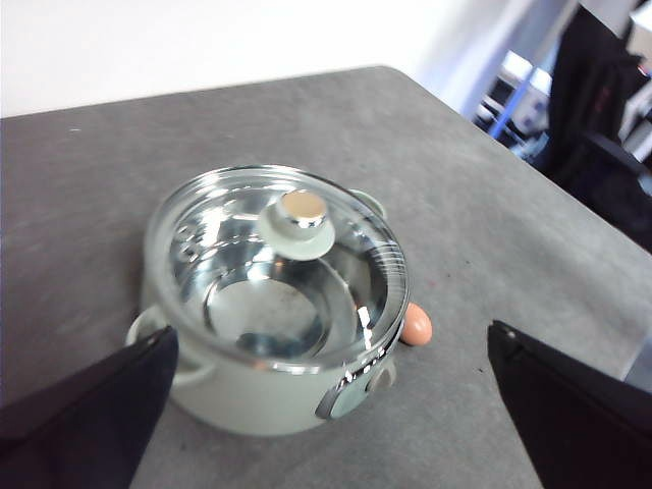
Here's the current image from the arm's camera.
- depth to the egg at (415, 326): 55 cm.
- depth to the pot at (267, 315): 50 cm.
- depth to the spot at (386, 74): 108 cm.
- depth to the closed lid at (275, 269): 53 cm.
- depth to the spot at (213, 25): 75 cm.
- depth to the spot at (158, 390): 12 cm.
